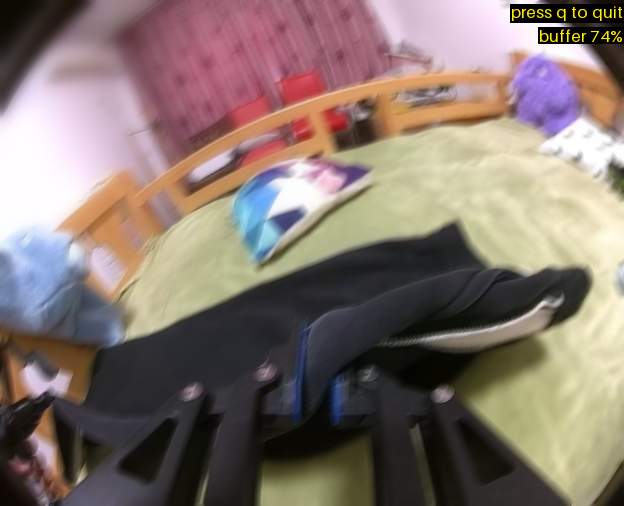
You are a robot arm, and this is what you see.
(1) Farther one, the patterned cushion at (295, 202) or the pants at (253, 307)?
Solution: the patterned cushion
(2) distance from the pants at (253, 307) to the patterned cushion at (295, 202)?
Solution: 23.7 cm
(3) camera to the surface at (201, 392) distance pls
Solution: 6.4 cm
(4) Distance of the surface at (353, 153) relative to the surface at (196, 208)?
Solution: 67.2 cm
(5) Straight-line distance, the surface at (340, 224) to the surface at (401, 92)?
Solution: 141.9 cm
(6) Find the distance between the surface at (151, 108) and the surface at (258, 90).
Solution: 105.9 cm
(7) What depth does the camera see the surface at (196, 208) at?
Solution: 91.1 cm
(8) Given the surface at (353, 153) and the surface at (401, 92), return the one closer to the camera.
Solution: the surface at (353, 153)
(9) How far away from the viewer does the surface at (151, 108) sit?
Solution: 149.8 cm
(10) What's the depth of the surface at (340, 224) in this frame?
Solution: 50.1 cm
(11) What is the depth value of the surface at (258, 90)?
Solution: 158.2 cm
